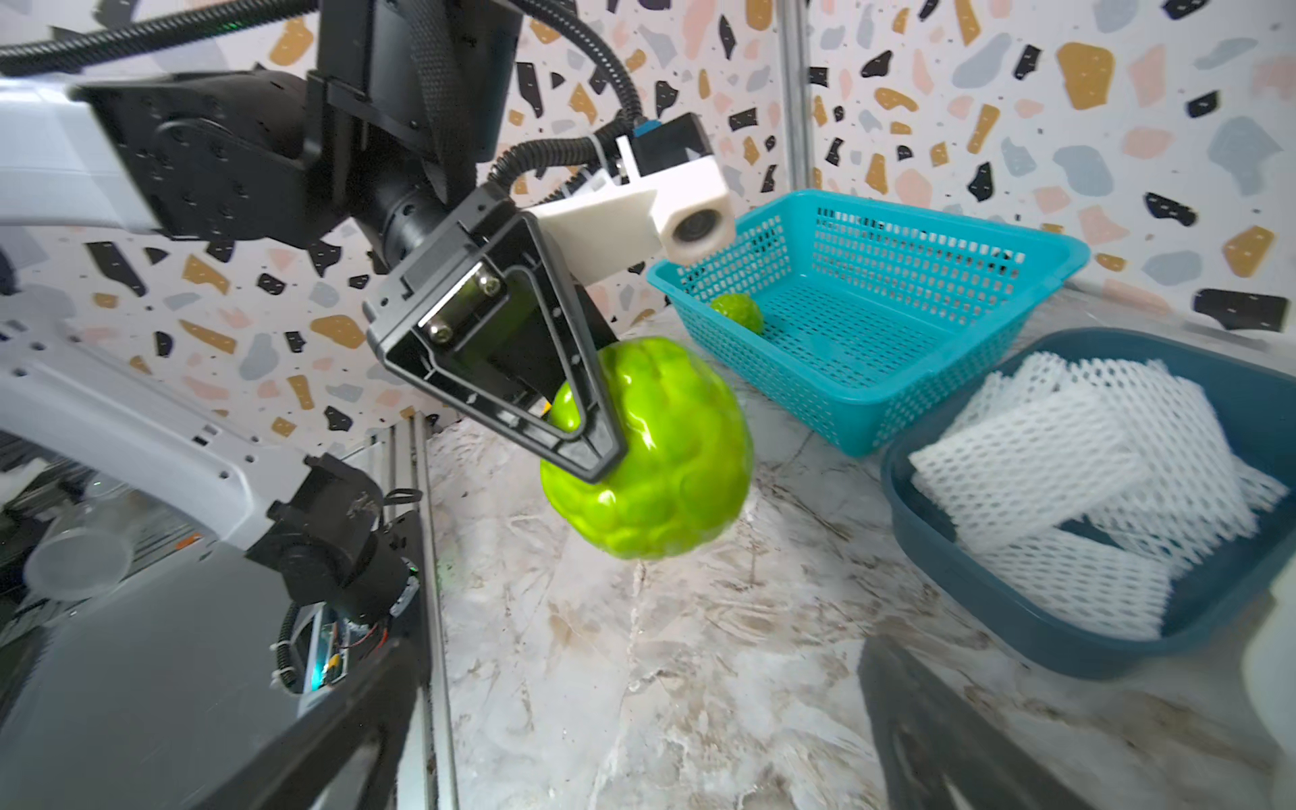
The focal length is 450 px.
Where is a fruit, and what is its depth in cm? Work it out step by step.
Location: (672, 493)
Edge pixels: (606, 551), (705, 363)
Size in pixels = √((705 − 606)² + (551 − 363)²) = 212 px
Actual size ≈ 6.8 cm
Depth = focal length × actual size ÷ size in pixels = 450 × 6.8 ÷ 212 = 14.4 cm
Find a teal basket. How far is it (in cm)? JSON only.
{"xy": [898, 296], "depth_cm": 53.4}
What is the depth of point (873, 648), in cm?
9.2
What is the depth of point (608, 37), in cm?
59.4
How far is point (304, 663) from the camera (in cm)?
42.3
